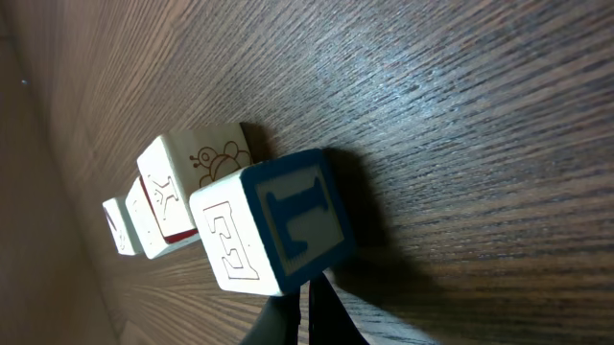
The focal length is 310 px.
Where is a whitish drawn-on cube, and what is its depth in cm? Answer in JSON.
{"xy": [270, 214], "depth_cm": 7.3}
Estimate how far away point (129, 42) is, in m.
0.166
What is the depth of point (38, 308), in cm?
42.6
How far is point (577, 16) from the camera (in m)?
0.048
